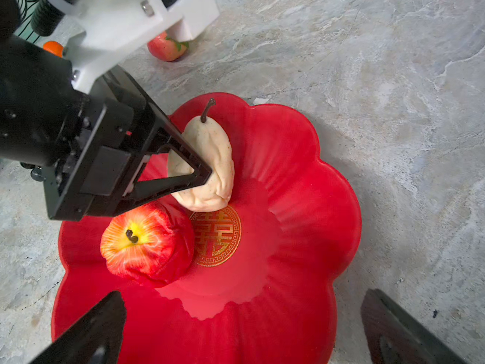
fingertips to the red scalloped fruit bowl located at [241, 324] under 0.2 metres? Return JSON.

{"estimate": true}

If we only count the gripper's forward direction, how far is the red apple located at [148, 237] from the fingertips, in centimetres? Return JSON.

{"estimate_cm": 8.3}

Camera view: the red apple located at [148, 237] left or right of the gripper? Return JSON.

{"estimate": "left"}

